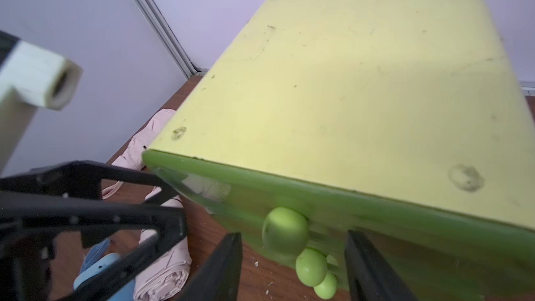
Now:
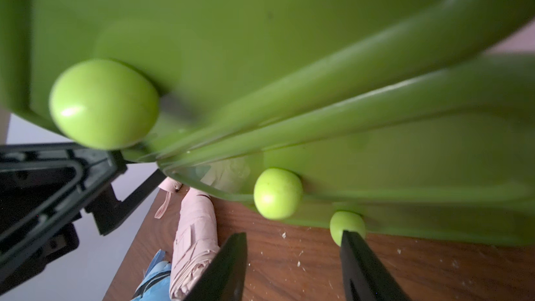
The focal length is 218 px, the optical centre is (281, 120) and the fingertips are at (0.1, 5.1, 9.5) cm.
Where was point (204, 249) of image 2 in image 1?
[181, 259]
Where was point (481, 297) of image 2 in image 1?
out of view
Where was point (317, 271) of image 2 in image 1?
out of view
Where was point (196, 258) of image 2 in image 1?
[173, 266]
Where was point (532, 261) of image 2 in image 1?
out of view
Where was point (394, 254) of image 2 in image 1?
out of view
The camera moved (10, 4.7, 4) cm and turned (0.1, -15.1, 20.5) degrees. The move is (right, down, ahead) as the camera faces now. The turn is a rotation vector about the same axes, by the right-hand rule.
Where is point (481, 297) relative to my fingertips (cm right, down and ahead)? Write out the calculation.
Same point in image 1: out of view, so can't triangulate
Depth by eye ~ 12.1 cm
Right of the camera ~ 11.1 cm
Down from the camera ~ 9.2 cm
Offset = (right, down, depth) - fingertips = (11.1, 9.2, 12.1) - (0.1, 5.1, 9.5) = (11.0, 4.1, 2.6) cm
Between the fingers? no
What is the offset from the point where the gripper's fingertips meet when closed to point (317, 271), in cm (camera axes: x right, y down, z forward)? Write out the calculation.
Same point in image 1: out of view, so can't triangulate
Depth by eye ~ 19.0 cm
Right of the camera ~ 3.1 cm
Down from the camera ~ 12.3 cm
Offset = (right, down, depth) - fingertips = (3.1, 12.3, 19.0) - (0.1, 5.1, 9.5) = (3.0, 7.2, 9.5) cm
Between the fingers? no
